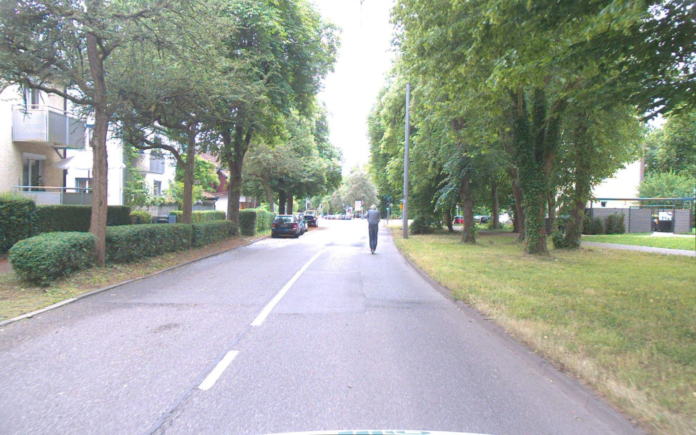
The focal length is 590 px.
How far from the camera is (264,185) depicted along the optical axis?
5136 cm

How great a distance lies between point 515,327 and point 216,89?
14980 millimetres

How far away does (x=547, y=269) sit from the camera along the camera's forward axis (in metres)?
16.4

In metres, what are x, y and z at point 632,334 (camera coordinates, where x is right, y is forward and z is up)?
(3.44, 7.22, -1.42)

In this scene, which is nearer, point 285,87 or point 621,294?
point 621,294

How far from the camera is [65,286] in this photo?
11.1 metres

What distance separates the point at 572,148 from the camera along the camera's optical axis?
70.8ft

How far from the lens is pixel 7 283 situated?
10798mm

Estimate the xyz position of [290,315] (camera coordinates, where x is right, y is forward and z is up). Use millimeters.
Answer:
(-977, 9085, -1499)

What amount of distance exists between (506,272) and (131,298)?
9398mm

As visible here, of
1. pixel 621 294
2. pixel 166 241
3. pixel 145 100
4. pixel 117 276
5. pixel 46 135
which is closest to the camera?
pixel 621 294

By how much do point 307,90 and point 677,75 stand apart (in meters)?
26.1

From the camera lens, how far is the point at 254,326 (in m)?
8.11

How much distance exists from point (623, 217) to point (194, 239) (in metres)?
36.2

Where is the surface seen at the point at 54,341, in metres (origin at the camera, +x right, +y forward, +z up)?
(-3.61, 7.08, -1.47)

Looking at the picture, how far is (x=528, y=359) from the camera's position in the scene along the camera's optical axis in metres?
6.40

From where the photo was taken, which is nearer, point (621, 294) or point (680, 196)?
point (621, 294)

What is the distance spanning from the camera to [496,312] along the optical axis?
8.81 m

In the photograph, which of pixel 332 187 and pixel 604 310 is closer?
pixel 604 310

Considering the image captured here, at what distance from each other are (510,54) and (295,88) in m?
25.8

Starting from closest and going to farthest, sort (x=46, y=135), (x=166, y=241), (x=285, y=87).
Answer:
(x=166, y=241)
(x=46, y=135)
(x=285, y=87)

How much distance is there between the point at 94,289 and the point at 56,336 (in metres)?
4.25

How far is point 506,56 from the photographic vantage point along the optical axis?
7496mm
